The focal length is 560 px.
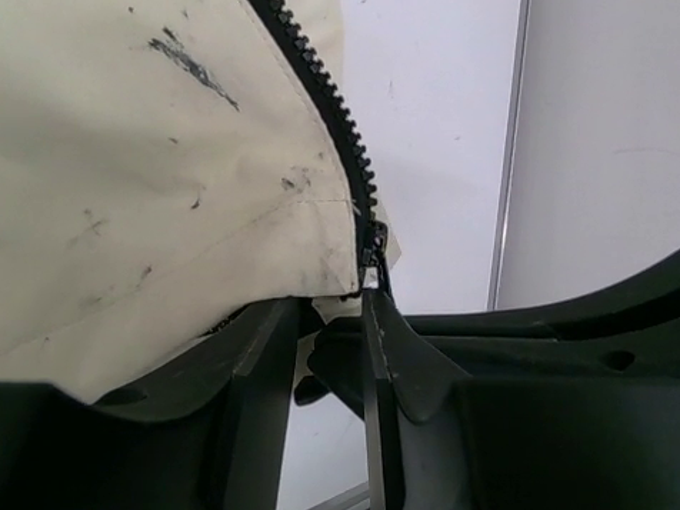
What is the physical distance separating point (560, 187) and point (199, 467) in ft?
2.314

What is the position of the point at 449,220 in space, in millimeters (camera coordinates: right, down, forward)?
(110, -35, 555)

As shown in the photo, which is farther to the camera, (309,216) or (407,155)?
(407,155)

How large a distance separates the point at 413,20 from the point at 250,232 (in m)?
0.387

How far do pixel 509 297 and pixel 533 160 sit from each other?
183mm

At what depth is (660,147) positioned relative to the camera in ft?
2.041

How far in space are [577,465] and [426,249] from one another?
502 mm

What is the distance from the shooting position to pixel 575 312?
0.521 ft

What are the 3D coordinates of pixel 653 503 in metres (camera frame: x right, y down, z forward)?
(0.016, 0.013, 0.029)

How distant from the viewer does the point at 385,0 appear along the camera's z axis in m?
0.432

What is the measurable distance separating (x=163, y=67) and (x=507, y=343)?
11.2 cm

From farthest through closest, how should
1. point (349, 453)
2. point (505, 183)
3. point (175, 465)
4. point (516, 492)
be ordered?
point (505, 183) → point (349, 453) → point (175, 465) → point (516, 492)

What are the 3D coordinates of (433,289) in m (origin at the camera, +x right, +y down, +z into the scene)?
(0.092, 0.032, 0.545)

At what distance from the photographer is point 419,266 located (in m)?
0.518

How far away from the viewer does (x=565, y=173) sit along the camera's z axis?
2.268 feet

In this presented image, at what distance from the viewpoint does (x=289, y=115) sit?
0.137 m

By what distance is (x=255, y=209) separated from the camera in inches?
5.61

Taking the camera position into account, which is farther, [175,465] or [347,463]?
[347,463]

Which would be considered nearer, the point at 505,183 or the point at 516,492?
the point at 516,492

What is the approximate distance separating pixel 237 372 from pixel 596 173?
0.678m

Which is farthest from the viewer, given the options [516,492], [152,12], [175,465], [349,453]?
[349,453]

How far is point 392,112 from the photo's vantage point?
0.457 meters

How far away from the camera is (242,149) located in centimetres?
14.1
